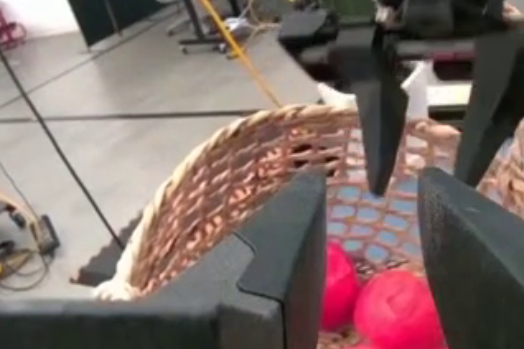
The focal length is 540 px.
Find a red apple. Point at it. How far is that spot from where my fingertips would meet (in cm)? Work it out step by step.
Where the fingertips would meet: at (371, 198), depth ≈ 11.0 cm
Red apple: at (341, 280), depth ≈ 46.8 cm
Ahead = object depth − fingertip depth = 46.8 − 11.0 = 35.8 cm
Right of the fingertips ≈ 0.7 cm
Down from the fingertips ≈ 13.5 cm
Total distance = √(ahead² + right² + down²) = √(35.8² + 0.7² + 13.5²) = 38.3 cm
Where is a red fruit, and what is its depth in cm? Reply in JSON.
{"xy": [396, 316], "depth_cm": 41.5}
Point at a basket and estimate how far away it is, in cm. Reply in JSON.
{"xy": [287, 140], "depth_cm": 44.6}
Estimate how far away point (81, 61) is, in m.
5.302
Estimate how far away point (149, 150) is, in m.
3.149
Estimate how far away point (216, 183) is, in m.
0.426
